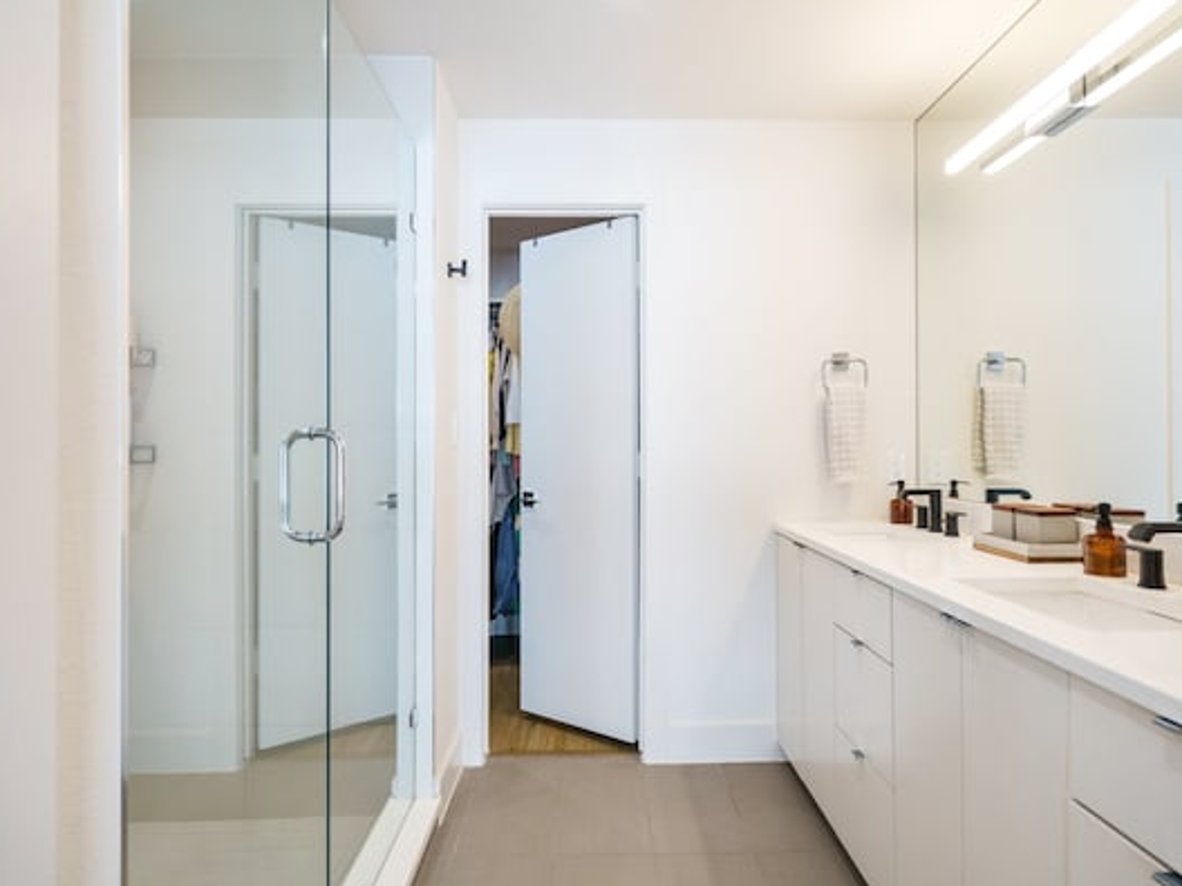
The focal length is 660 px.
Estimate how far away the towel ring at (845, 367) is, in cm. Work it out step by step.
Edges: (821, 369), (868, 369)
Real size ≈ 18.2 cm
Size in the image = 868 − 821 = 47 px
Distance = focal length × real size ÷ size in the image = 660 × 18.2 ÷ 47 = 255.6 cm
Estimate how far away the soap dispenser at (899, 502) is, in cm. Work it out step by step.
Edges: (901, 479), (901, 525)
Real size ≈ 17.2 cm
Size in the image = 525 − 479 = 46 px
Distance = focal length × real size ÷ size in the image = 660 × 17.2 ÷ 46 = 246.8 cm
